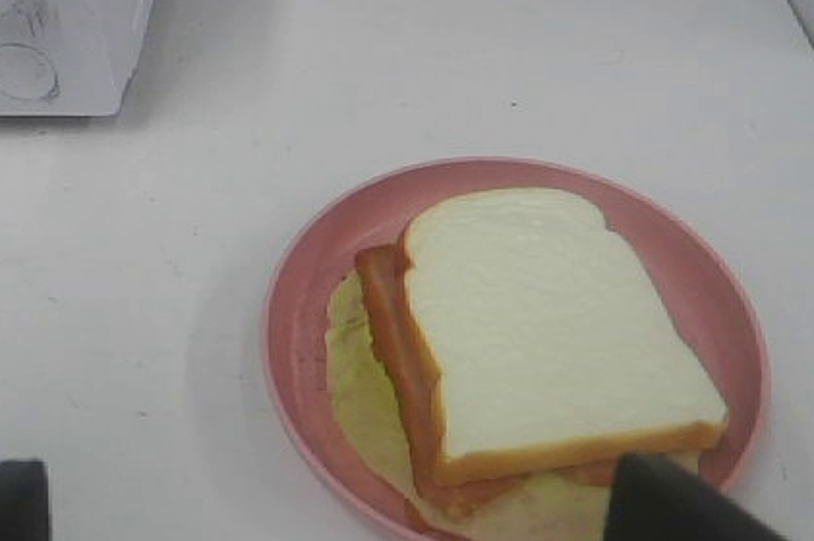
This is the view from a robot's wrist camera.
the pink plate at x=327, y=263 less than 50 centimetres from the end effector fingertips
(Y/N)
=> Y
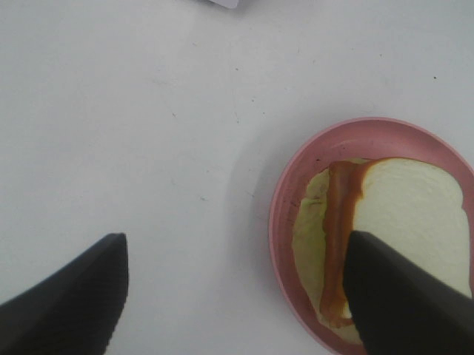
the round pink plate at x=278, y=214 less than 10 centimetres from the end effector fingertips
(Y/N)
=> N
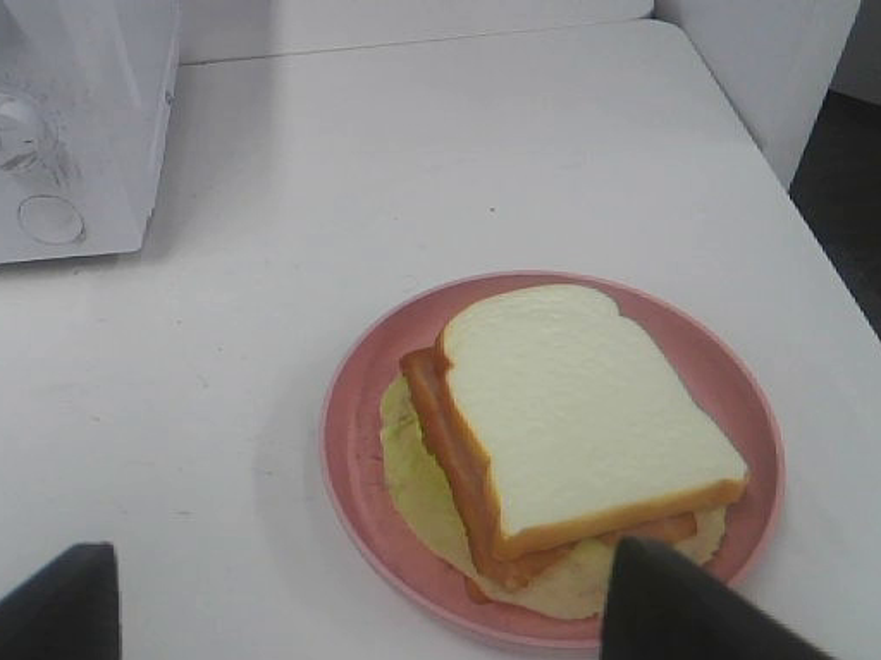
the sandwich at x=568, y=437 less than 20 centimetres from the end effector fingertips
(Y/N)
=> N
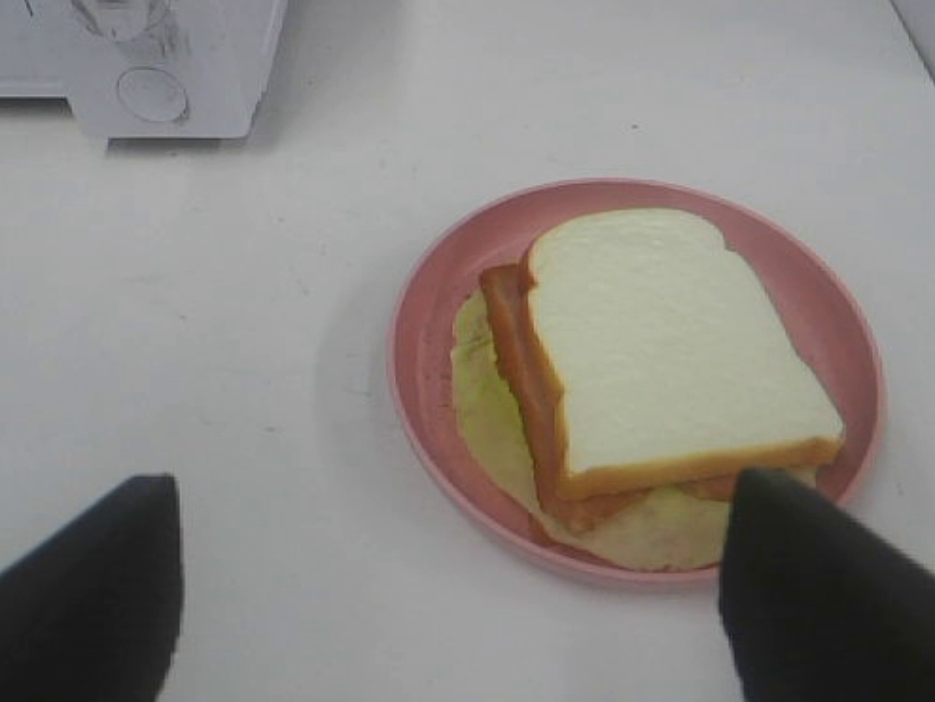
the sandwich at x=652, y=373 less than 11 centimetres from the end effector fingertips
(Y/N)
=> N
